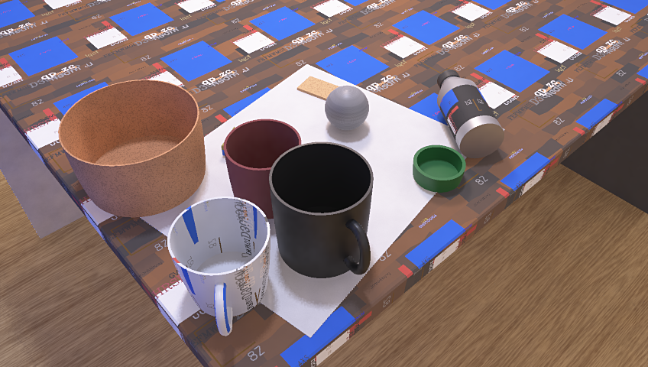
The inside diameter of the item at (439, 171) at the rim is 2 inches.
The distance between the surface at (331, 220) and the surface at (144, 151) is 12 inches.
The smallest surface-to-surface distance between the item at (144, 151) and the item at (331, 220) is 4 inches.
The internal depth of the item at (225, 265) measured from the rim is 3 inches.
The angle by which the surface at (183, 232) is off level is 86 degrees.
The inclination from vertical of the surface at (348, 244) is 2 degrees.
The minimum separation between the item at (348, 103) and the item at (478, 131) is 4 inches.
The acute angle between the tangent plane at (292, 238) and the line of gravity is 2 degrees.
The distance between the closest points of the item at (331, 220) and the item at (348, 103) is 5 inches.
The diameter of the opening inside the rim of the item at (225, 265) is 3 inches.
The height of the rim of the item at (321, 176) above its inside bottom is 4 inches.
